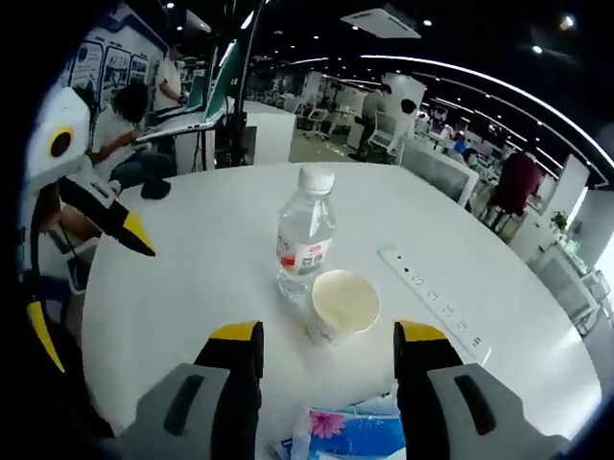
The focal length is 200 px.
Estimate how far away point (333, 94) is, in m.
4.298
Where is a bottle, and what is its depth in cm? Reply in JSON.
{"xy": [305, 230], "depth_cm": 20.7}
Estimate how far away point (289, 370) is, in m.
0.200
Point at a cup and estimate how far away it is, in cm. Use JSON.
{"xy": [343, 309], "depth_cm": 19.6}
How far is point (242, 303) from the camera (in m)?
0.258
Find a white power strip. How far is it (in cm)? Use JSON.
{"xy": [448, 313], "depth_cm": 29.9}
